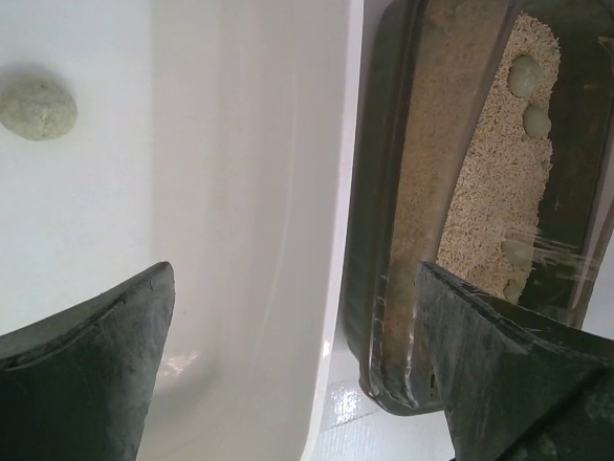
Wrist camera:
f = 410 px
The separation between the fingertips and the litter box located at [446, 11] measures 190 millimeters.
